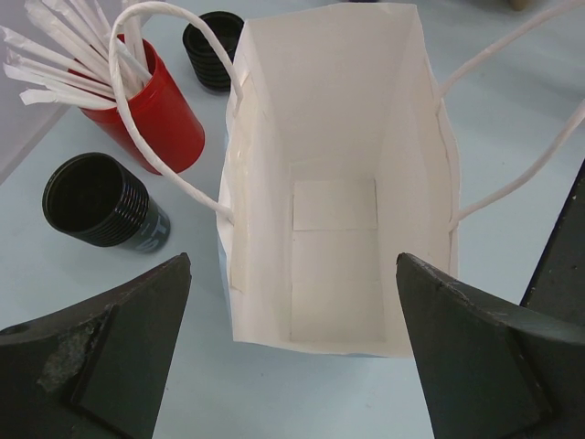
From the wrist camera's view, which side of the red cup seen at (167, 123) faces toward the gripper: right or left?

Right.

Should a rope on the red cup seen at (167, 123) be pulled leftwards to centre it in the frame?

No.

